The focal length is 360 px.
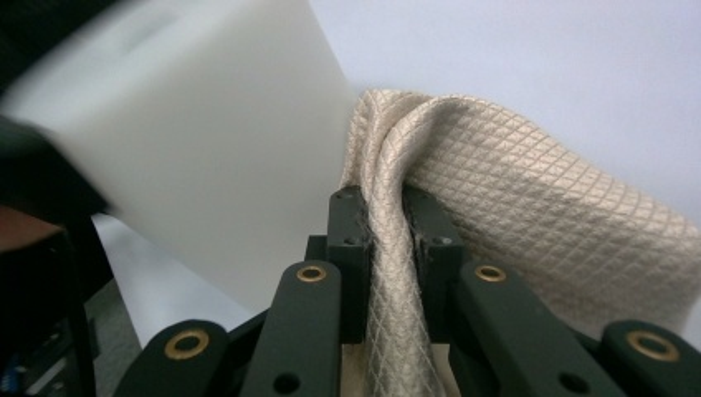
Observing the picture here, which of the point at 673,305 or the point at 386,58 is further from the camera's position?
the point at 386,58

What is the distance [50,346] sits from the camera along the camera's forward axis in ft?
4.00

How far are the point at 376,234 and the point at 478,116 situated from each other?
3.9cm

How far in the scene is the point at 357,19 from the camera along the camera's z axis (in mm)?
341

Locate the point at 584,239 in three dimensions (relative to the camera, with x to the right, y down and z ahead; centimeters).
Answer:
(5.4, 1.0, 8.3)

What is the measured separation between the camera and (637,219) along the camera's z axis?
3.08 inches

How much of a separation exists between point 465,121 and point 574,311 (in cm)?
5.6

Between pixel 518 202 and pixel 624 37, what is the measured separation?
0.17m

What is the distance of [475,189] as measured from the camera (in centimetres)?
9.4

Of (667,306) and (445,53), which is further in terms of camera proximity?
(445,53)

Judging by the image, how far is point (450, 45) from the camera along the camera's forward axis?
0.813 feet

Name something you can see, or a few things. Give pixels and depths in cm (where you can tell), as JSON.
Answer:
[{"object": "cloth", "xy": [498, 199], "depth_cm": 9.1}, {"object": "white container", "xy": [205, 166]}]

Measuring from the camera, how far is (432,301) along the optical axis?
7.6cm

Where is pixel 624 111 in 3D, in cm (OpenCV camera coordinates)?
(12.2, -3.8, 15.9)

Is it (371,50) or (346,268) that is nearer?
(346,268)

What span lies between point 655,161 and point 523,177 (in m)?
0.09

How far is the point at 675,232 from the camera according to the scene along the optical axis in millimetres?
76

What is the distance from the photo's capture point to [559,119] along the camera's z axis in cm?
17.0
